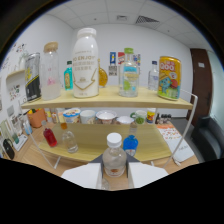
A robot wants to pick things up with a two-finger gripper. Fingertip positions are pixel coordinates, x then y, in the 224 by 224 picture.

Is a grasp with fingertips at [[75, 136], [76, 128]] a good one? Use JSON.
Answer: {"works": false, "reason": "misses"}

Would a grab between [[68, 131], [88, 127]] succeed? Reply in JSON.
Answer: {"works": false, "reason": "finger_hits_object"}

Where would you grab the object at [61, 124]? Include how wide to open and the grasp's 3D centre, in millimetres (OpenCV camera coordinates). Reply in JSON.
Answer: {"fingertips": [[56, 134], [76, 131]], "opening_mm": 61, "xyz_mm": [-127, 56, 212]}

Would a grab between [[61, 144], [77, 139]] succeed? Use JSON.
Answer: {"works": true}

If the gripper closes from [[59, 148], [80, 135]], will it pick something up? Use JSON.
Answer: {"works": true}

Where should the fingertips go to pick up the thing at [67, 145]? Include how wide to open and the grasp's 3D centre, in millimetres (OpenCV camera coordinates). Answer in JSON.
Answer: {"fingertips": [[57, 146], [81, 136]], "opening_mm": 81, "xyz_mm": [-123, 83, 222]}

